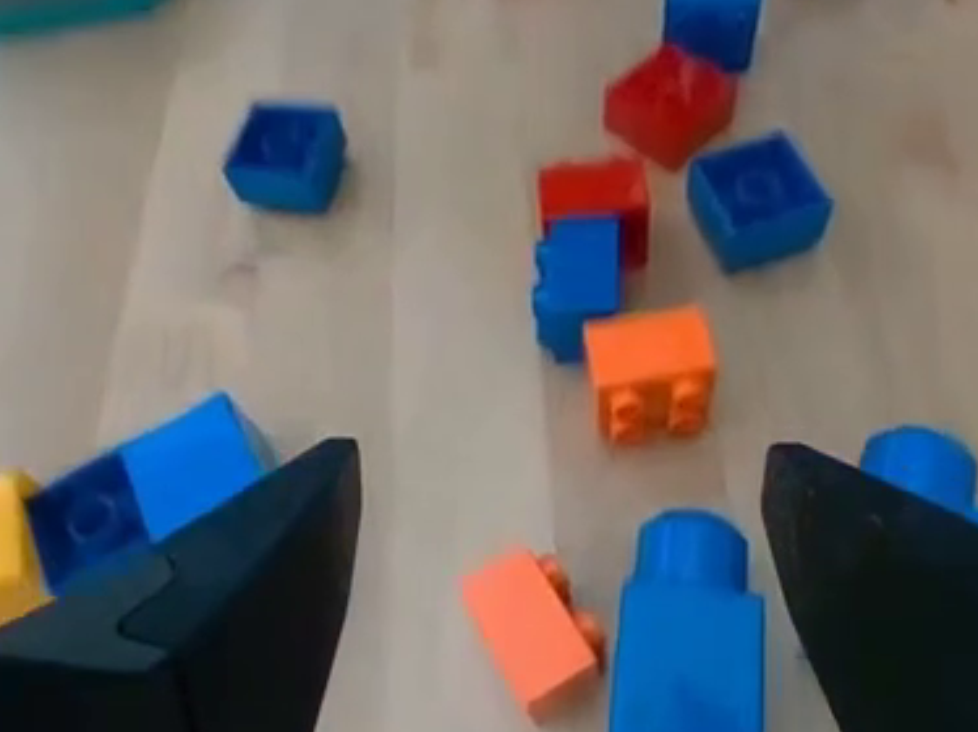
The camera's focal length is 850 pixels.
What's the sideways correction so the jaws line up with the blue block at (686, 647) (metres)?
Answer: right 0.032
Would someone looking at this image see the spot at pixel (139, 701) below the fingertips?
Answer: yes
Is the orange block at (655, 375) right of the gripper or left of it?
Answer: right
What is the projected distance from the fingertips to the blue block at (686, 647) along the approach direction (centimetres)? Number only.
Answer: 5.3
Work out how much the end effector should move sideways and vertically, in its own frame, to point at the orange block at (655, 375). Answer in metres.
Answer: right 0.031, then down 0.026
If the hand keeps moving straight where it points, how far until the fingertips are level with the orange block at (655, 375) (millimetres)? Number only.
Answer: 104
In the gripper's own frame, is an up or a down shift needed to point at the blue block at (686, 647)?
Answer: down
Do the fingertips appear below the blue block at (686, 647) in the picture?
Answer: no
